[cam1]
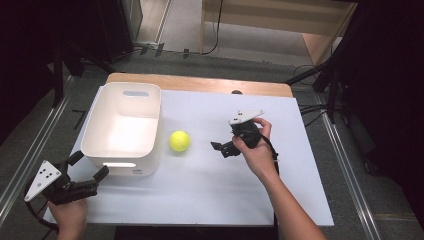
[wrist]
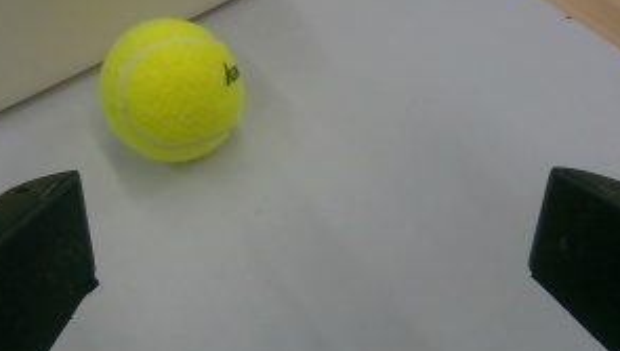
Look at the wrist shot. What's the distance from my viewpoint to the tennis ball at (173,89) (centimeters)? approximately 19.0 centimeters
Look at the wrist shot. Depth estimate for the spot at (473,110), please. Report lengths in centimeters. approximately 26.6 centimeters
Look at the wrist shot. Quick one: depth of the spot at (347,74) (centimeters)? approximately 27.6 centimeters
